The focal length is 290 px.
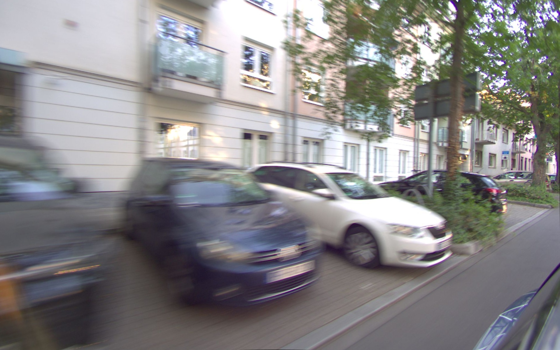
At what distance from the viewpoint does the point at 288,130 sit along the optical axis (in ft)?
37.1

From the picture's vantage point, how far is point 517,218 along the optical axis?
9.46 metres

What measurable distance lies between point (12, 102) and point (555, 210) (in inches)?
728

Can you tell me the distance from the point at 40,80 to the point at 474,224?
382 inches

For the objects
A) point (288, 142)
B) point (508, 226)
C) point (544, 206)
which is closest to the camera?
point (508, 226)

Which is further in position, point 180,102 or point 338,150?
point 338,150

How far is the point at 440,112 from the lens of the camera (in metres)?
8.51

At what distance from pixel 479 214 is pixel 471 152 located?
73.9 feet

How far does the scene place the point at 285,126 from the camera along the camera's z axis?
1120 centimetres

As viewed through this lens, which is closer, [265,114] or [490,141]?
[265,114]

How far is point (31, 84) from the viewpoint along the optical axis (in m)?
6.30

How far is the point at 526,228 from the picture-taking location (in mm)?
7854

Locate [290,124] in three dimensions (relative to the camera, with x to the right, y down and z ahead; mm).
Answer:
(550, -1770, 11381)

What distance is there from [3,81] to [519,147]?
51352 mm

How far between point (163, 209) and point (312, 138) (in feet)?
31.5

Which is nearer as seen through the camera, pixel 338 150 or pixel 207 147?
pixel 207 147

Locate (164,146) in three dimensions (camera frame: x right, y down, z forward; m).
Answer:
(-3.27, -0.71, 8.45)

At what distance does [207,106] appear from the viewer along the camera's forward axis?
909 cm

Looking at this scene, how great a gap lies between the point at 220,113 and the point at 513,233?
28.2ft

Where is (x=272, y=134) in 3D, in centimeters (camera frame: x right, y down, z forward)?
(-15, -135, 1099)

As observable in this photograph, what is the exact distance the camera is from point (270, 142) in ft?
35.9

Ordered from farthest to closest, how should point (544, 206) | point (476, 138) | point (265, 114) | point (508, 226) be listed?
point (476, 138) → point (544, 206) → point (265, 114) → point (508, 226)

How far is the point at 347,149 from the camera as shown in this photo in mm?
14283
